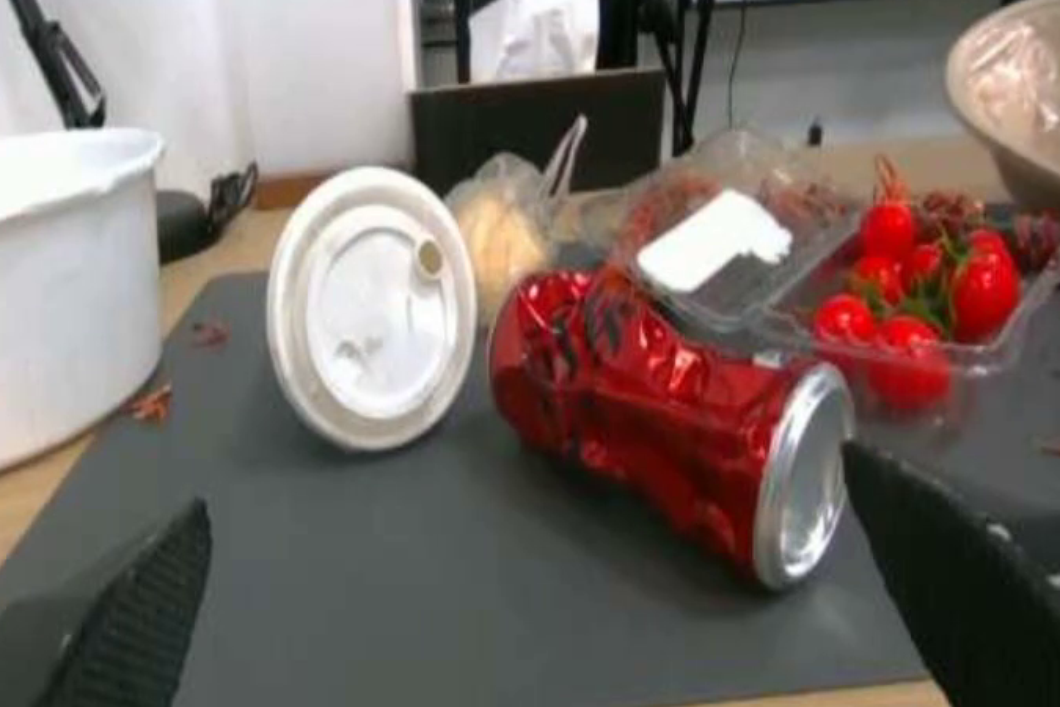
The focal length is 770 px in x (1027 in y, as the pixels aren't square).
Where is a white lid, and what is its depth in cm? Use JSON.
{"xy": [372, 300], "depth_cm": 31.6}
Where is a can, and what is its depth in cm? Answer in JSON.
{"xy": [727, 439], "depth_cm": 22.9}
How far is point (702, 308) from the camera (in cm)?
36.5
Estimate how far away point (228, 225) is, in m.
0.704
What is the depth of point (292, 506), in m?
0.309
